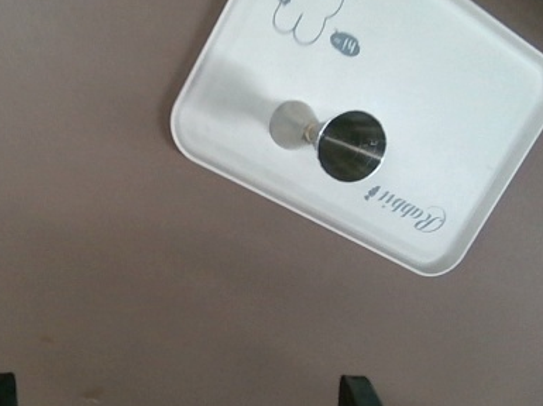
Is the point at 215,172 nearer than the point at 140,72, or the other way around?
the point at 140,72

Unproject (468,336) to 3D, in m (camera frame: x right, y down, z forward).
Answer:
(0.200, 0.136, 0.582)

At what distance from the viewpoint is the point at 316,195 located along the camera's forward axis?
1.590 feet

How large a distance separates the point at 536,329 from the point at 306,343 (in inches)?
10.13

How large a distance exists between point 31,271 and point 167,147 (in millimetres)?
151

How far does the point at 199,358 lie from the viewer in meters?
0.497

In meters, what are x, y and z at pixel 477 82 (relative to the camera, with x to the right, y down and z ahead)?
(0.180, -0.106, 0.502)

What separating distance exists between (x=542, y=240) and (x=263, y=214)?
0.294m

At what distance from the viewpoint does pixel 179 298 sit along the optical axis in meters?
0.475

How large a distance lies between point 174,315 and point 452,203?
0.906 feet

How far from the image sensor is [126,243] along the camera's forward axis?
447 mm

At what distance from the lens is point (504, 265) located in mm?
570

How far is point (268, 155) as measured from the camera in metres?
0.462

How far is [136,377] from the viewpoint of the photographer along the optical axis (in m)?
0.483

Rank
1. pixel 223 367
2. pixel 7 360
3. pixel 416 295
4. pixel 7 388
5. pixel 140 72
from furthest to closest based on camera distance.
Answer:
pixel 416 295, pixel 223 367, pixel 7 360, pixel 140 72, pixel 7 388

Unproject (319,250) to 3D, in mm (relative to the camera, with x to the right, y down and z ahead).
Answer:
(42, 43, 504)

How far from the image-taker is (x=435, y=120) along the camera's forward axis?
50.0 centimetres

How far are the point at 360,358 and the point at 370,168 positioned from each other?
25.8 cm

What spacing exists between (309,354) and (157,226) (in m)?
0.199

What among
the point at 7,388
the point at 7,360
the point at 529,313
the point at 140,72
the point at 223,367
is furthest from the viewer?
the point at 529,313

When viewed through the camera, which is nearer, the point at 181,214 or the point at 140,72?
the point at 140,72

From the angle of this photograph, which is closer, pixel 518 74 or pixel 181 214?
pixel 181 214

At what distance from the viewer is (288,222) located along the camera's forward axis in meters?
0.487
